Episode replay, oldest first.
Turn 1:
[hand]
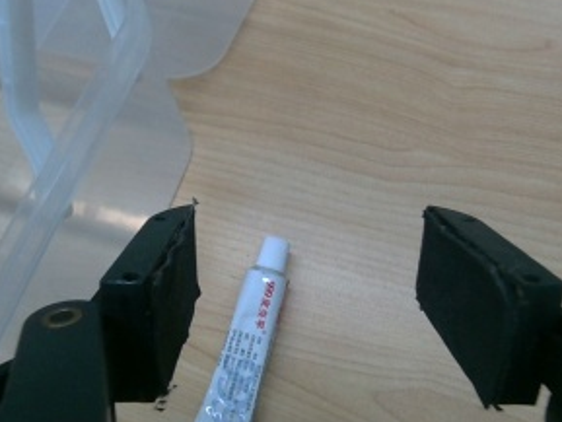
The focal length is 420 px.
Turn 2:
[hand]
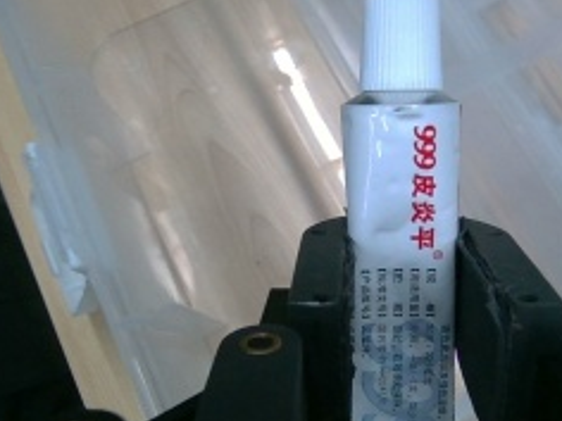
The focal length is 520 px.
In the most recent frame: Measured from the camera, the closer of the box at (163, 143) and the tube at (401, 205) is the tube.
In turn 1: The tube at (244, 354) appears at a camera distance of 0.191 m.
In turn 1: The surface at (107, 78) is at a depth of 0.139 m.
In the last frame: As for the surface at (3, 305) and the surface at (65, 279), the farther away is the surface at (3, 305).
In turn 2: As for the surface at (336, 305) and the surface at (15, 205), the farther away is the surface at (15, 205).
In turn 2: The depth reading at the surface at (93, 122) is 0.353 m.
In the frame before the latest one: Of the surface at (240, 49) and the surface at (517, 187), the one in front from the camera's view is the surface at (517, 187).
